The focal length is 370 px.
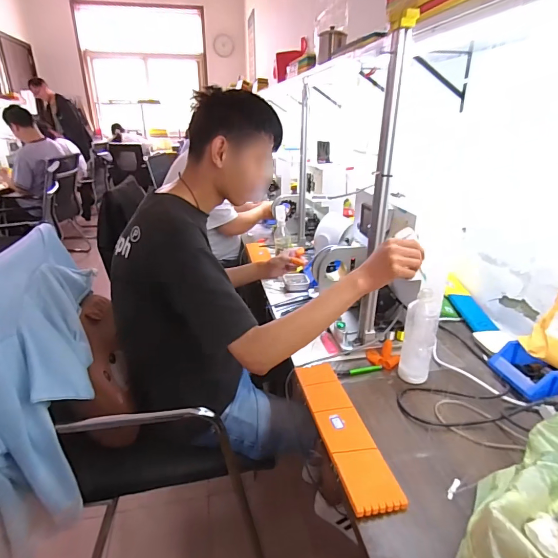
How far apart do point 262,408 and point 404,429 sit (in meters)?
0.352

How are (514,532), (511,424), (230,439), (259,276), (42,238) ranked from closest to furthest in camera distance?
(514,532) → (511,424) → (230,439) → (42,238) → (259,276)

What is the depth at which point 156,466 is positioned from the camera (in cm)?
89.1

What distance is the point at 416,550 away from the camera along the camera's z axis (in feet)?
1.658

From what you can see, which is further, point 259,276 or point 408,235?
point 259,276

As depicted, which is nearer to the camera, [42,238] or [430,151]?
[42,238]

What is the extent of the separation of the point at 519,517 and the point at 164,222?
0.729 m

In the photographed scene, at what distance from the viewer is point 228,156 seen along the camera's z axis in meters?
0.827

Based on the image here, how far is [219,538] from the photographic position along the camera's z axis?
119.0 centimetres

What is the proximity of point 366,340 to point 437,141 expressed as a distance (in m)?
0.742

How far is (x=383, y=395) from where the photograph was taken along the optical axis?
778mm

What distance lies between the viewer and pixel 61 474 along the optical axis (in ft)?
2.473

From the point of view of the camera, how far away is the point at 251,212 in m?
1.722

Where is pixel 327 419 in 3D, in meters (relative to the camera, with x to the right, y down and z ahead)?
(0.091, 0.262, 0.696)

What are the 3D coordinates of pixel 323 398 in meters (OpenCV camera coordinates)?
(0.089, 0.239, 0.747)

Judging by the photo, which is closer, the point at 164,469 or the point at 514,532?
the point at 514,532

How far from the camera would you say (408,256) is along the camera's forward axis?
25.70 inches

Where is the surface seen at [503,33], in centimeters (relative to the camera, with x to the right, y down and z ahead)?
(56.8, -62.1, 94.4)

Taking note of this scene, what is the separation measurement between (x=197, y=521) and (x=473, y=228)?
1.299 meters

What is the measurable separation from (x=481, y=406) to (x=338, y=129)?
1.642 metres

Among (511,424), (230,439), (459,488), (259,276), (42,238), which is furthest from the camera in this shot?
(259,276)

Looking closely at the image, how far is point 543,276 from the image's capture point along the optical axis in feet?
2.896

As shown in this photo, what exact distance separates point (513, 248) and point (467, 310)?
0.663ft
